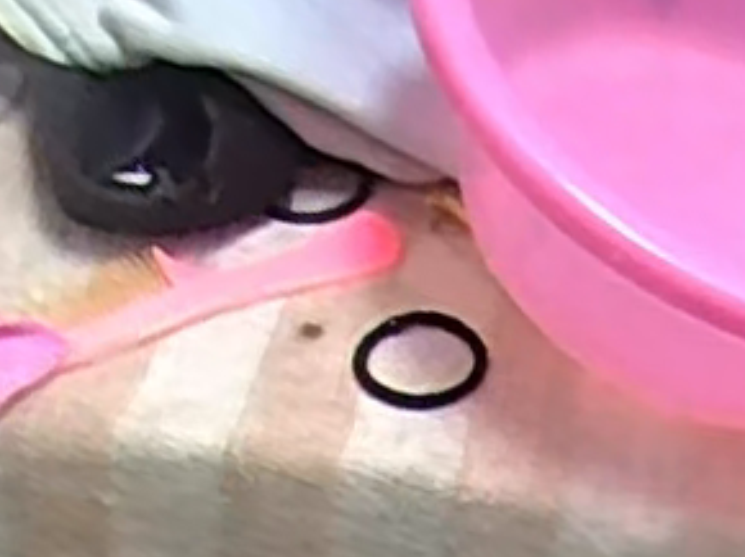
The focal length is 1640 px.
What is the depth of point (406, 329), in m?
0.68
